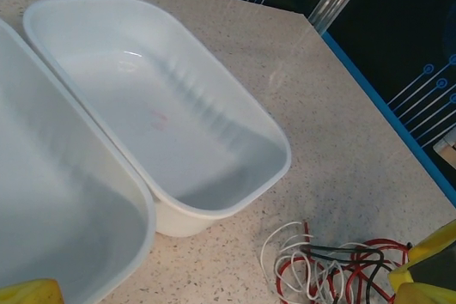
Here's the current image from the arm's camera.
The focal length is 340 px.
Prompt: Along the gripper's pointing direction, would the white trays located at column 206, row 220 lie beyond a 80 millimetres advance? Reply YES or NO.
Response: YES

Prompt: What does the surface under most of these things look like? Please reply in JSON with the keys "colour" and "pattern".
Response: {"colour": "light grey", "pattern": "speckled"}

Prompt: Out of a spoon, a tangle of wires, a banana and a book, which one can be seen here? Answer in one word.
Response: Wires

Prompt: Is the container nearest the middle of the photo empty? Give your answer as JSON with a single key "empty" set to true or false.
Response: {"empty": true}

Prompt: How far must I translate sideways so my jaws align with the white trays located at column 206, row 220 (mm)?
Response: left 15 millimetres

